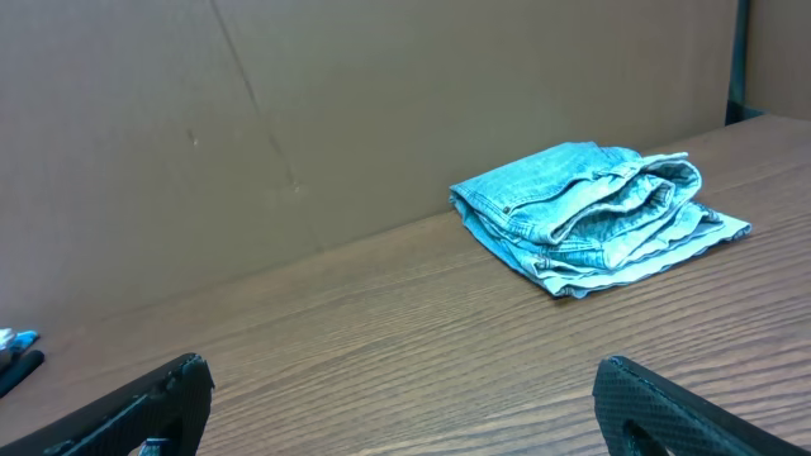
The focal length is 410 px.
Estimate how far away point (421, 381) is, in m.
0.34
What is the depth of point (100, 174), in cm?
56.6
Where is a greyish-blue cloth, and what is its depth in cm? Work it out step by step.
Location: (584, 213)
Edge pixels: (493, 252), (699, 174)
Size in the image = sqrt((699 - 493)**2 + (252 - 174)**2) = 220 px
True size ~ 22.3 cm
Depth = focal length * true size / size in the image = 410 * 22.3 / 220 = 41.6 cm
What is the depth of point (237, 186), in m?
0.59
